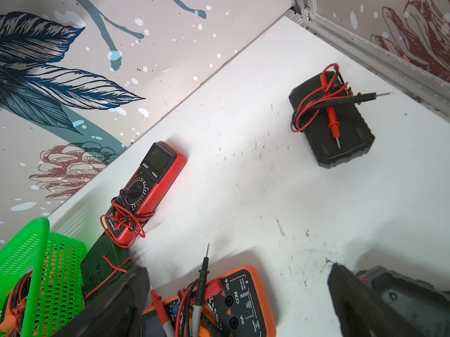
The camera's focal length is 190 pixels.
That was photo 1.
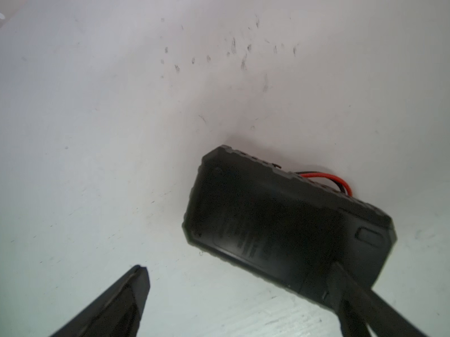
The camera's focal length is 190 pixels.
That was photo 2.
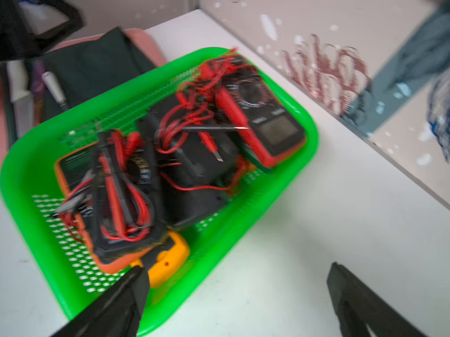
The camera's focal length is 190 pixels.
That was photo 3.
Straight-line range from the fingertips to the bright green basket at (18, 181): 274 millimeters.
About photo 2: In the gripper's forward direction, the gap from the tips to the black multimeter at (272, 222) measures 28 millimeters.
